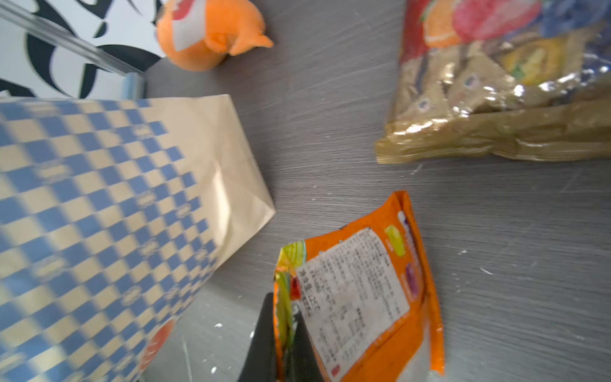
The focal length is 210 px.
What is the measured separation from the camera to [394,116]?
0.18 m

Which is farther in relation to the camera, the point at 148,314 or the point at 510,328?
the point at 148,314

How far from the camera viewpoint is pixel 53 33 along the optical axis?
1.784 feet

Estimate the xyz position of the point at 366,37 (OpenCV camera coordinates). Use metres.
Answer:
(0.080, -0.161, 0.237)

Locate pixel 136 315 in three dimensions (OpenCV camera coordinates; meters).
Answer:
(-0.125, 0.091, 0.168)

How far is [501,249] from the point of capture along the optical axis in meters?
0.15

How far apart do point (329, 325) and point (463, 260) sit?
14.0 cm

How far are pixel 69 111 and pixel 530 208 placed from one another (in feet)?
1.05

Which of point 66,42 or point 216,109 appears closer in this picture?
point 216,109

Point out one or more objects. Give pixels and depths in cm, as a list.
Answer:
- orange packet (364, 291): 10.4 cm
- large gold-red bag (496, 99): 13.6 cm
- orange plush toy (208, 36): 32.0 cm

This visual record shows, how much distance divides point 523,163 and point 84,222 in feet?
1.01

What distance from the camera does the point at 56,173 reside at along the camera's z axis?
13.4 centimetres

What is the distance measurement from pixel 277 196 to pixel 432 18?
8.70 inches

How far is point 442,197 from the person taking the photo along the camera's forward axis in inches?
7.05

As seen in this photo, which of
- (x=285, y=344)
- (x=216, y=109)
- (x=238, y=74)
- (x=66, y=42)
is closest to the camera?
(x=285, y=344)

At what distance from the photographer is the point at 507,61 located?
0.422ft

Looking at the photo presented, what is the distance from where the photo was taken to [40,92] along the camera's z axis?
558 mm

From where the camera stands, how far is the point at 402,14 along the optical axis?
0.22 meters
